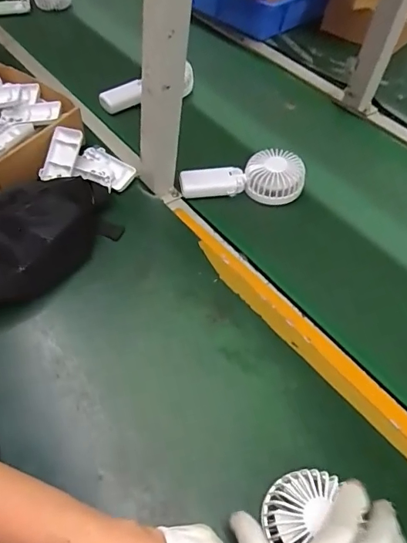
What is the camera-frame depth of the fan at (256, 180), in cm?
67.7
